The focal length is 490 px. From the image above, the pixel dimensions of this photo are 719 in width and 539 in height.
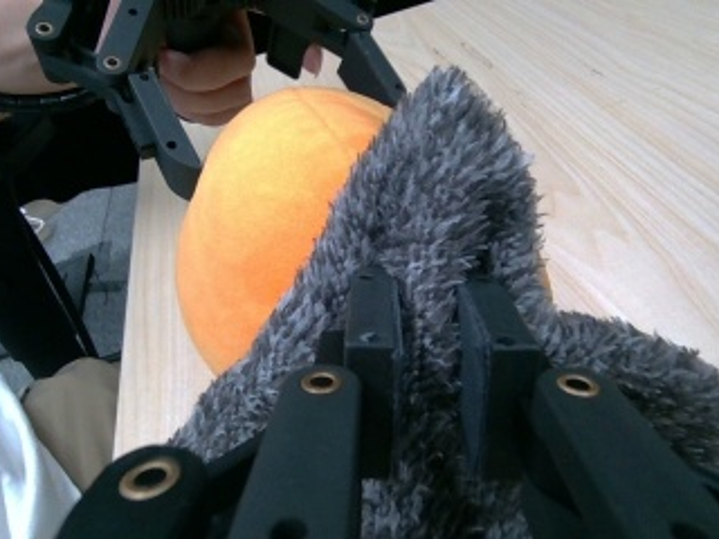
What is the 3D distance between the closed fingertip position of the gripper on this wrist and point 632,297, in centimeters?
15.0

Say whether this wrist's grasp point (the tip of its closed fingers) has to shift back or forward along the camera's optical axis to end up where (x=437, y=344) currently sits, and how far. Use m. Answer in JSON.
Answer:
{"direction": "back", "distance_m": 0.021}

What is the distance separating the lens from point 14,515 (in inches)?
10.26

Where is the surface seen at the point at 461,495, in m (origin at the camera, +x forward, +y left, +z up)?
(0.088, -0.019, -0.041)

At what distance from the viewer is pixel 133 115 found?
0.559ft

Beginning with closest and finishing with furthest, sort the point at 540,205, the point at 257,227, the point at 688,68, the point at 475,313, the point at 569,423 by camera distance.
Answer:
the point at 569,423 < the point at 475,313 < the point at 257,227 < the point at 540,205 < the point at 688,68

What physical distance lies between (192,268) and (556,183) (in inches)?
8.48

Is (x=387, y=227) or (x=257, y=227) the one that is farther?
(x=257, y=227)

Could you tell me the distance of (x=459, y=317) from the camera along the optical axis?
0.092m

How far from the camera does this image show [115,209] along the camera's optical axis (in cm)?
161.6

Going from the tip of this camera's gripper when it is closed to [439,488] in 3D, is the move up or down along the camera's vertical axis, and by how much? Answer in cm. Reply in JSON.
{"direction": "down", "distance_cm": 3.1}

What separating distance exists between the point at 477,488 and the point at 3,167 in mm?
386

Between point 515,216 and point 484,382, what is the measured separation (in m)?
0.044

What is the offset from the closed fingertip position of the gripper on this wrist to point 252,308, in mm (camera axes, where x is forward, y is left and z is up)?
(20, 41, -2)

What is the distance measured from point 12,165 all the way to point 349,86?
273mm

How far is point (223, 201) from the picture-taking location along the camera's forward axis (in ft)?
0.443

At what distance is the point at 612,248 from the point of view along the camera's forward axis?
23.5 cm

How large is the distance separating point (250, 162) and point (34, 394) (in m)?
0.307

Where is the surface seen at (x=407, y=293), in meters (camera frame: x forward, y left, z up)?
(0.096, -0.010, -0.005)

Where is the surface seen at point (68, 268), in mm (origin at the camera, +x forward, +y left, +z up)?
(1425, 840, 3)

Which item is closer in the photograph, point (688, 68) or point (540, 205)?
point (540, 205)

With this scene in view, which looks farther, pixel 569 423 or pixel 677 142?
pixel 677 142

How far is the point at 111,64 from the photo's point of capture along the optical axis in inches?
6.66

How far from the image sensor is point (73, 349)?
0.524m

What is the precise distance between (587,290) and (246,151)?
16.5 centimetres

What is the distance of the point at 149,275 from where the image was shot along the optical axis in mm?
291

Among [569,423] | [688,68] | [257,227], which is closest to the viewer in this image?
[569,423]
